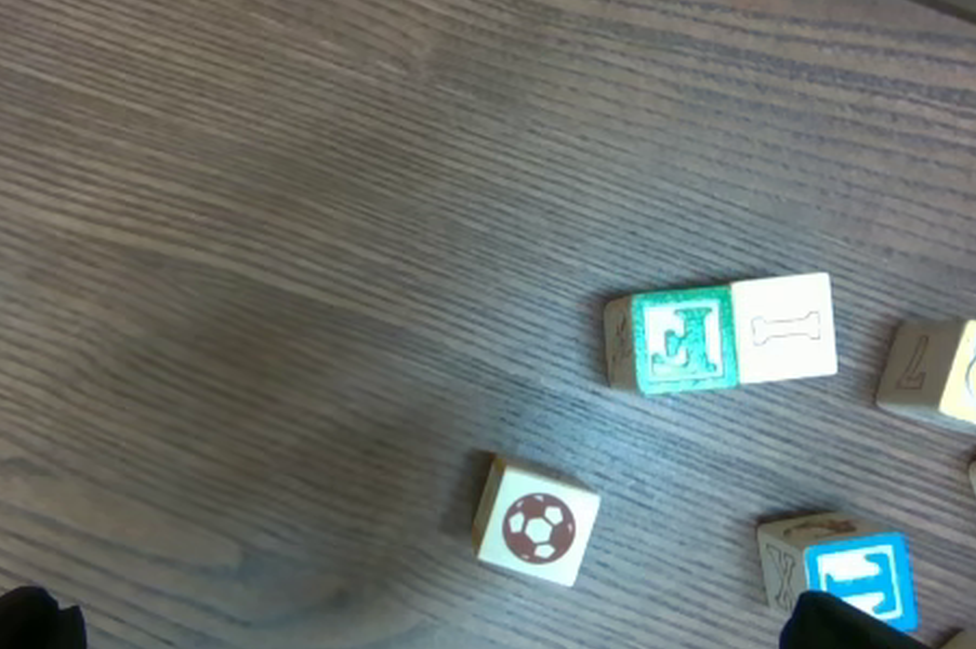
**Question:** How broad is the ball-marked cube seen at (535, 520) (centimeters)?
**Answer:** 3.3

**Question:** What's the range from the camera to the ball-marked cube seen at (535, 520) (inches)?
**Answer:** 8.3

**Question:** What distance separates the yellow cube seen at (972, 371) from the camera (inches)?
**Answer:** 8.2

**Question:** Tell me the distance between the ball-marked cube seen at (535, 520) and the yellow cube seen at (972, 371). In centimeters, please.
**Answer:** 13.8

